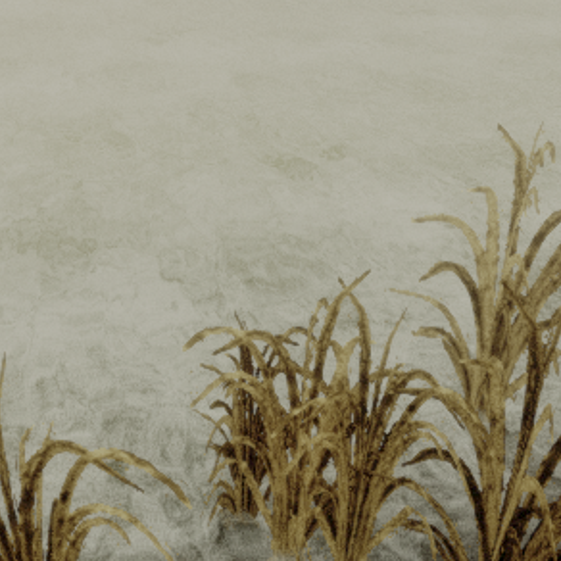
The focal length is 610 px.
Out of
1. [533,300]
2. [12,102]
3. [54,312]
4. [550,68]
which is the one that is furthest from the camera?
[550,68]

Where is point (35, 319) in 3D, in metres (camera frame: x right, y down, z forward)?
(-2.03, 0.33, 4.95)

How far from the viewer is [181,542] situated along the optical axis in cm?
361

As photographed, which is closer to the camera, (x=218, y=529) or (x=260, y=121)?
(x=218, y=529)

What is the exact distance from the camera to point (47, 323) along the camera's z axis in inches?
194

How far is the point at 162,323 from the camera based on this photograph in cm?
504

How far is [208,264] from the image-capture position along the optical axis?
227 inches

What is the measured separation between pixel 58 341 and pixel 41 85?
6106mm

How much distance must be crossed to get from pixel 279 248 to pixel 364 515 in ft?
10.2

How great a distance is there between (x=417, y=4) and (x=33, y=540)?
14.8 m

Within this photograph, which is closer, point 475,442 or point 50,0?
point 475,442

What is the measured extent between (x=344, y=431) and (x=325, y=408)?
146mm

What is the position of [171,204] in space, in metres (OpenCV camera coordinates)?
(-1.21, -0.84, 6.63)

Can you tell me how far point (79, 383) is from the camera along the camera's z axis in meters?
4.45

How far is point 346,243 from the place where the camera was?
20.5ft

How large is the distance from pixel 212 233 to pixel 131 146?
2.34 m

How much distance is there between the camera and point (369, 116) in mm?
9116

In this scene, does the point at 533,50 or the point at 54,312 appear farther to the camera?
the point at 533,50

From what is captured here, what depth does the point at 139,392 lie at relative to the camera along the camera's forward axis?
4423 millimetres

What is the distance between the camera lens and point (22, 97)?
8.77 meters

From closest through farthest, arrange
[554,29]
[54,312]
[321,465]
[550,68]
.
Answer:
[321,465], [54,312], [550,68], [554,29]

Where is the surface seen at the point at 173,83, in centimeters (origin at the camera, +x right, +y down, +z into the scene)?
(-176, -327, 969)

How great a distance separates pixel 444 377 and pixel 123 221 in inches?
132
